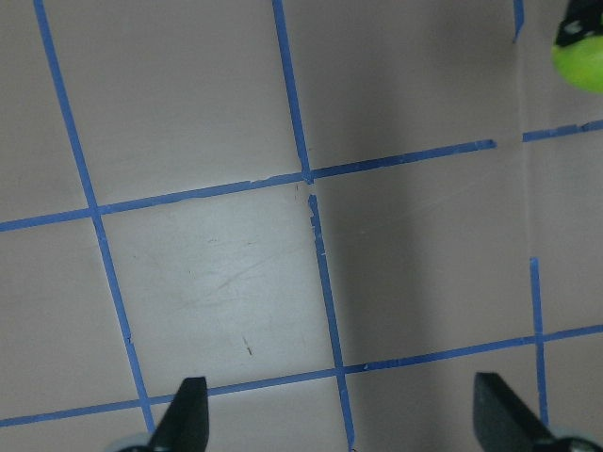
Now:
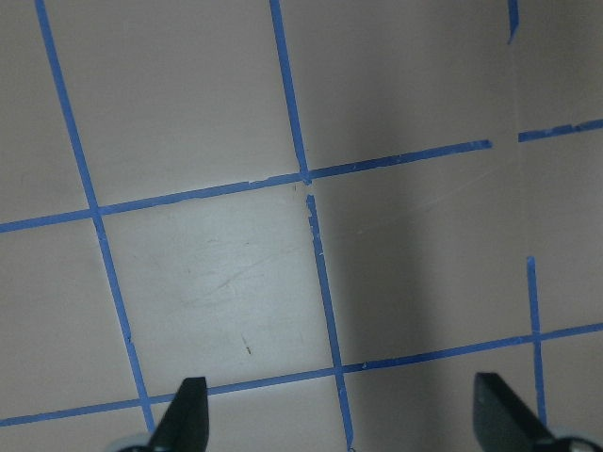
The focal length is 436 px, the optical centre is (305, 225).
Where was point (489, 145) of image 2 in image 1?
[493, 145]
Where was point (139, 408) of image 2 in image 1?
[139, 408]
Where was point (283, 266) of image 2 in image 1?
[284, 266]
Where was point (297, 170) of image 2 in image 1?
[299, 170]
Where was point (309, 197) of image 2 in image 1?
[311, 197]
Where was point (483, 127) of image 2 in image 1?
[487, 127]
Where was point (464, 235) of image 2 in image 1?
[467, 236]
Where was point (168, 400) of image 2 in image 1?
[168, 401]
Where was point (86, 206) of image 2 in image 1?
[85, 205]
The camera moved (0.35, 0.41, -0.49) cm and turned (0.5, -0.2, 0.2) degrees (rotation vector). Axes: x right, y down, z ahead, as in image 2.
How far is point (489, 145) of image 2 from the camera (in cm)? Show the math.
In image 1: (493, 145)
Lens distortion: small
With the camera's turn undone = (493, 145) rotated by (-0.5, 0.2, -0.2) degrees = (494, 148)
Parallax in x = 494 − 489 = 5 px, too small to triangulate
Estimated depth ≈ 47.9 cm
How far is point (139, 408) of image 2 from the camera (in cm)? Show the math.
In image 1: (139, 408)
Lens distortion: small
With the camera's turn undone = (139, 408) rotated by (-0.5, 0.2, -0.2) degrees = (141, 413)
Parallax in y = 413 − 408 = 5 px, too small to triangulate
Estimated depth ≈ 53.7 cm
